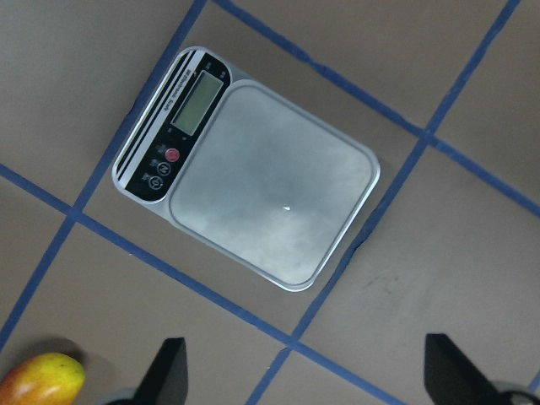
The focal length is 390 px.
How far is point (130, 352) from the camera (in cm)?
37.1
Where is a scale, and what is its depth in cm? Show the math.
Location: (246, 172)
Edges: (144, 109), (344, 232)
Apparent size = √((344 - 144)² + (232 - 109)²) = 235 px
Real size ≈ 20.1 cm
Depth = focal length × real size / apparent size = 390 × 20.1 / 235 = 33.4 cm
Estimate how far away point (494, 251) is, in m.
0.372
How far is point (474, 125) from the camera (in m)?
0.358
